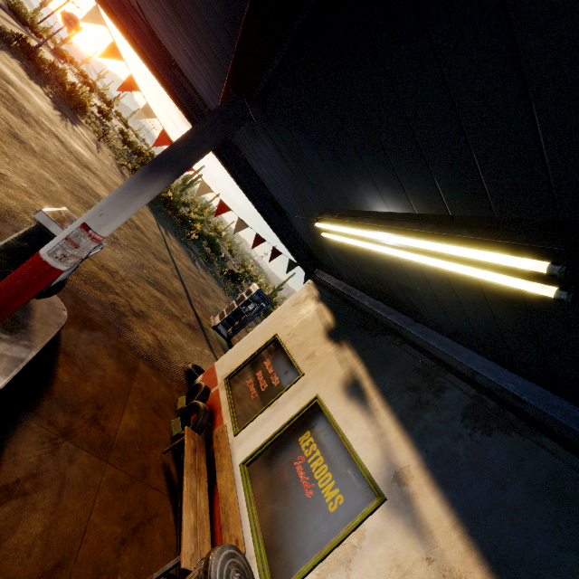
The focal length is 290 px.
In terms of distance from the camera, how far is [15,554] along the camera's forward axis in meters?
2.40

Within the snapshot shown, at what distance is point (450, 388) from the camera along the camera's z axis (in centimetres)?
332

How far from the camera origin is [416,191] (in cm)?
211

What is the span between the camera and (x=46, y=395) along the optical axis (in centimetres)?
369

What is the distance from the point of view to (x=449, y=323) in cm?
326

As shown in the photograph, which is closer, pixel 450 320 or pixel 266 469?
pixel 450 320

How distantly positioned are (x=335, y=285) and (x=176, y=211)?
93.3 ft

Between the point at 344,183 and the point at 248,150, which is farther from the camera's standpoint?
the point at 248,150

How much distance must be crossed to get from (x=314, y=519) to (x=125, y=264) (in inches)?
359

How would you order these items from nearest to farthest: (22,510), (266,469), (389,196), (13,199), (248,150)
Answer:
(389,196), (22,510), (266,469), (248,150), (13,199)

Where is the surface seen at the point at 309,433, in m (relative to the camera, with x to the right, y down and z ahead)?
(0.29, 2.04, 4.09)

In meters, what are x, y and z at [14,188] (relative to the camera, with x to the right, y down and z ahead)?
(-6.63, -2.43, 6.96)

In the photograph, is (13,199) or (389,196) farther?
(13,199)

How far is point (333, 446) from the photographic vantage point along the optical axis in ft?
12.2

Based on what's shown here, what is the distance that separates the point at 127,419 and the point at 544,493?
515 cm

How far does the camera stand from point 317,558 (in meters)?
2.86

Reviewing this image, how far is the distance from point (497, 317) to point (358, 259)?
2.07 m

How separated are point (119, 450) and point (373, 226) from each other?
14.5 ft

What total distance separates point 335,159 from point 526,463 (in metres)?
3.16

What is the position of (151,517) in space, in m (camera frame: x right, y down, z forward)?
(-1.76, 2.90, 3.69)

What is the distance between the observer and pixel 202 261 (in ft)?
85.4

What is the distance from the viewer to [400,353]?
4.10 meters

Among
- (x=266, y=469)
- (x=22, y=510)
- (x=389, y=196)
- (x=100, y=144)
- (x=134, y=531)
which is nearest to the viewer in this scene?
(x=389, y=196)
